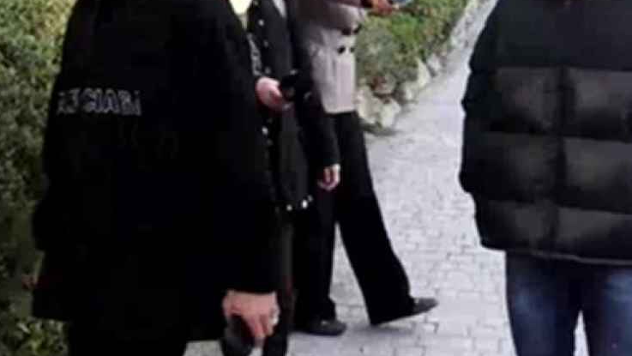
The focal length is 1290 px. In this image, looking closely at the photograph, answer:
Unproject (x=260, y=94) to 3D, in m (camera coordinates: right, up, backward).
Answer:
(-0.16, 0.25, -3.87)

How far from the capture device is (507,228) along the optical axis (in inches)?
129

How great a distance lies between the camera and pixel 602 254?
317cm

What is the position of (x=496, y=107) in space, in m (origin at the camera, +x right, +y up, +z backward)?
(0.46, 0.18, -3.27)

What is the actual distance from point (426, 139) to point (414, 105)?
137cm

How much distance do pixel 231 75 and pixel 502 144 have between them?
0.79 m

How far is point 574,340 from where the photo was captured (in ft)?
11.4

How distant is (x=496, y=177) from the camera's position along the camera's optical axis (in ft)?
10.8

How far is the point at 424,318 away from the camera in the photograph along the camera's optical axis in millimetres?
5624

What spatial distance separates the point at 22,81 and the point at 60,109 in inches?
35.4

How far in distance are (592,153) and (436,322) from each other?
2.54m

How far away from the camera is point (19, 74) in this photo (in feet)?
12.6

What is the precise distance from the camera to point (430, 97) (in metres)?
11.5

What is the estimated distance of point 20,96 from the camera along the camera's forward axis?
3.80 meters

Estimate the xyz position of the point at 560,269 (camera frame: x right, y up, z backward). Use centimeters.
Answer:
(64, -24, -334)

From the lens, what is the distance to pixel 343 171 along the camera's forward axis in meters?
5.14

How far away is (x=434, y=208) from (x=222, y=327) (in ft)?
15.6

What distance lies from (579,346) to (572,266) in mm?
1942

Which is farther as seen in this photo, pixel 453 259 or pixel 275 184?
pixel 453 259
